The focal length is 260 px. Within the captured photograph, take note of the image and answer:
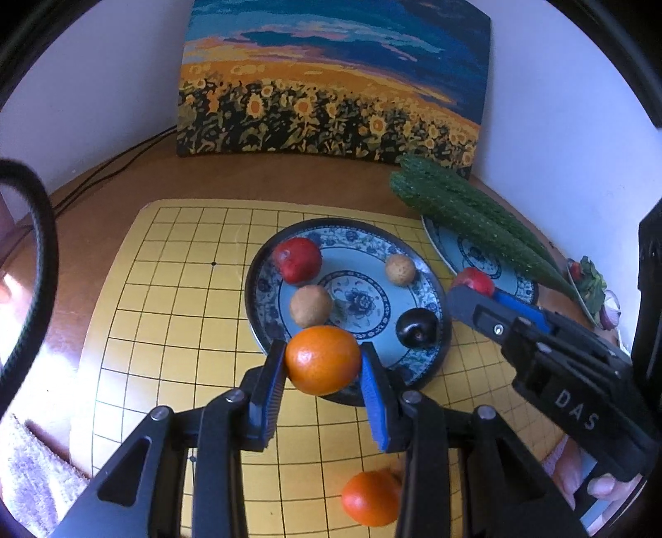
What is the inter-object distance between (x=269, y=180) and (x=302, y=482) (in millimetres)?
277

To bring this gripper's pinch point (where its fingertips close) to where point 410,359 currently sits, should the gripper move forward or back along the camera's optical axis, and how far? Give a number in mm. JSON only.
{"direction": "forward", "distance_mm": 26}

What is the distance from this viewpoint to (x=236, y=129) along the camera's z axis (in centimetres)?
27.0

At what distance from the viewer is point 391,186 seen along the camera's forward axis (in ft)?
0.746

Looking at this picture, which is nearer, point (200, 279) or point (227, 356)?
point (227, 356)

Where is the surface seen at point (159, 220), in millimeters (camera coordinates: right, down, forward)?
(-147, -55, 193)

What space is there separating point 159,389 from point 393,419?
0.422 feet

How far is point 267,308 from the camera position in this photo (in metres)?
0.156

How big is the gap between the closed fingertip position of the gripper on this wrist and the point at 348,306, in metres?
0.052

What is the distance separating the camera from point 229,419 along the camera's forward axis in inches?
2.53

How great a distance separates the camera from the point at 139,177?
233 mm

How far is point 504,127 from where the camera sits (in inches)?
13.36

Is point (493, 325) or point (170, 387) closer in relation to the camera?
point (493, 325)

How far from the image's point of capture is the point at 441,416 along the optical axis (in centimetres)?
6.4

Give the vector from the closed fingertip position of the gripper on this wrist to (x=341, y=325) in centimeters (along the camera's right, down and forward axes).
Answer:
(1.4, -0.6, 3.4)

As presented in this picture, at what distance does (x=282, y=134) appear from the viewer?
0.954ft

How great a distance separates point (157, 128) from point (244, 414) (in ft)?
1.352

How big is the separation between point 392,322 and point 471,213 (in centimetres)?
14.3

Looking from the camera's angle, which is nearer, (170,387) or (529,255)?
(170,387)

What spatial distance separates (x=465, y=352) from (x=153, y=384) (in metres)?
0.224

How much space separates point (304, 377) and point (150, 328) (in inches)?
4.38

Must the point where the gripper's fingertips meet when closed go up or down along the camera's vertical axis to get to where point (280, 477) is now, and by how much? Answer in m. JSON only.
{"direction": "down", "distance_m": 0.070}

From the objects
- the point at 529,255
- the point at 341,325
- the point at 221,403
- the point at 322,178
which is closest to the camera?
the point at 221,403

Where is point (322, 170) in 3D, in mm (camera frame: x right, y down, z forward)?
(4, -140, 300)

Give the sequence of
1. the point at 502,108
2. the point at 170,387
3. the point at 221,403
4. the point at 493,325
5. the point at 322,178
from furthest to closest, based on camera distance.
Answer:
the point at 502,108
the point at 322,178
the point at 170,387
the point at 493,325
the point at 221,403

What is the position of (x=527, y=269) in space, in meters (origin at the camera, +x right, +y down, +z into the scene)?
(0.229, -0.013, 0.210)

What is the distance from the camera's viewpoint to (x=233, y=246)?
19.1 cm
